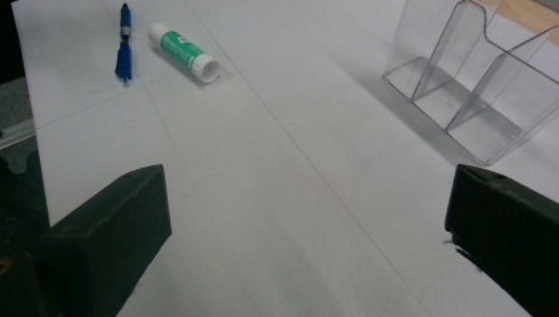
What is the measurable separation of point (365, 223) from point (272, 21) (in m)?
0.260

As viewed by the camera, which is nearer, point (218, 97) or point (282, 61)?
point (218, 97)

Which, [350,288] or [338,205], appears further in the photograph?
[338,205]

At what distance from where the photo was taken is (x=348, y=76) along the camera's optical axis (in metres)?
0.293

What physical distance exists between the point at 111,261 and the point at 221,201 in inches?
6.43

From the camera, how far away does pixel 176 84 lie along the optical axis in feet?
0.970

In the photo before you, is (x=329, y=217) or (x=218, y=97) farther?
(x=218, y=97)

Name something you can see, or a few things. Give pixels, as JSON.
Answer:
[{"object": "clear holder", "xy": [473, 79]}]

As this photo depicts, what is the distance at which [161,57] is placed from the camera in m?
0.319

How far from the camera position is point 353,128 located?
0.258 metres

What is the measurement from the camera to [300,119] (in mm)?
266

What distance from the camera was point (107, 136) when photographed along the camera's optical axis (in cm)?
26.4

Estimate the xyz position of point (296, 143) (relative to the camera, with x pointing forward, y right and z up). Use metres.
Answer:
(0.252, 0.014, 0.013)

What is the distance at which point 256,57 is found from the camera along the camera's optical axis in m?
0.313

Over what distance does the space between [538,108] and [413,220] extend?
10.7 cm

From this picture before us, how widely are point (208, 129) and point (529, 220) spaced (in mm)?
235

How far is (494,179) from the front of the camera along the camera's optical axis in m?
0.079

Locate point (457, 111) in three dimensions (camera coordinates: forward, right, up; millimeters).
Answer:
(245, 152, 40)
